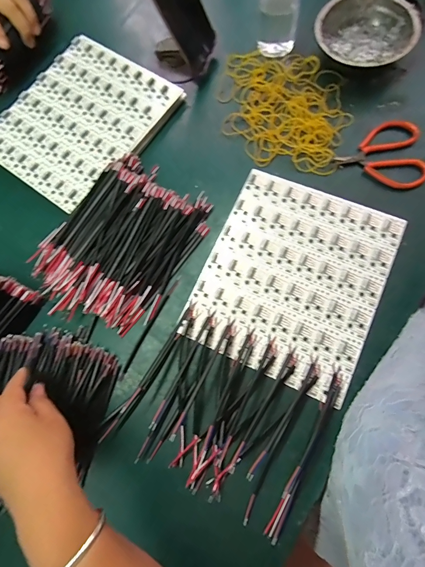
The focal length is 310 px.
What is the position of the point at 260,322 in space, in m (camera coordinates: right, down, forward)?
(0.057, 0.046, 0.358)

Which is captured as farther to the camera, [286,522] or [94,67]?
[94,67]

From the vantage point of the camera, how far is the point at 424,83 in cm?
39.2

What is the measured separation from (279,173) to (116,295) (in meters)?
0.261

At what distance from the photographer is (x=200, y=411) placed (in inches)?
13.46

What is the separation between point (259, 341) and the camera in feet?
1.157

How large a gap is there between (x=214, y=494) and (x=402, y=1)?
61.1cm

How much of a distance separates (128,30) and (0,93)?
0.282 metres

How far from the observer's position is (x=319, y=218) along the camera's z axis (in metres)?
0.382

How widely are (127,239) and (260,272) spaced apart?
16.8 cm

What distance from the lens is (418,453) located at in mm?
186

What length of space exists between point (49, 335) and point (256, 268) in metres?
0.263

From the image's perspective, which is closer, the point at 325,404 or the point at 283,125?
the point at 325,404

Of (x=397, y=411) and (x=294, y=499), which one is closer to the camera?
(x=397, y=411)

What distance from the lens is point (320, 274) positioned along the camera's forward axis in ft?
1.191

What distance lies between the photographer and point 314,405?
329 millimetres

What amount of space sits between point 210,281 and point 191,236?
0.062 m

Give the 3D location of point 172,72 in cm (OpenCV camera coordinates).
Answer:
(-6.2, -32.5, 47.2)

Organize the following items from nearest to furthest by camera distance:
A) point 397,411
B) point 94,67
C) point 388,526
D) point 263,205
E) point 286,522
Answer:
point 388,526 < point 397,411 < point 286,522 < point 263,205 < point 94,67

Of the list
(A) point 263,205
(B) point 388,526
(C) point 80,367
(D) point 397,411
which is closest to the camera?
(B) point 388,526

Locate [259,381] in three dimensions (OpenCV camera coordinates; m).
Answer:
(0.053, 0.109, 0.338)

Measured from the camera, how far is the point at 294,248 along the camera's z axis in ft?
1.235

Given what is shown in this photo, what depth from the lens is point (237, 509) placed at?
311mm
